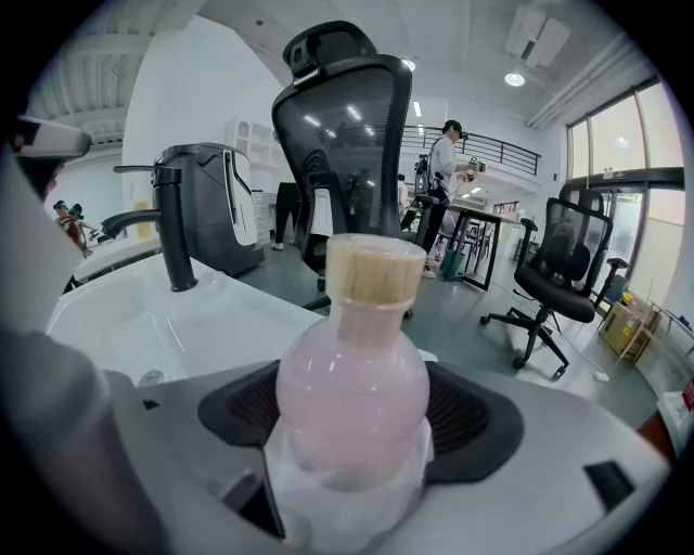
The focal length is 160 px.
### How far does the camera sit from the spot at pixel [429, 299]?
1178 mm

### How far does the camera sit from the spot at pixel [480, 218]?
1250 mm

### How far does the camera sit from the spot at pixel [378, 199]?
465 mm

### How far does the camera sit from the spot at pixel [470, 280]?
1533 mm

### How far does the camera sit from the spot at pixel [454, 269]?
1551 mm

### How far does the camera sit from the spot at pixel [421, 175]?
1349 mm

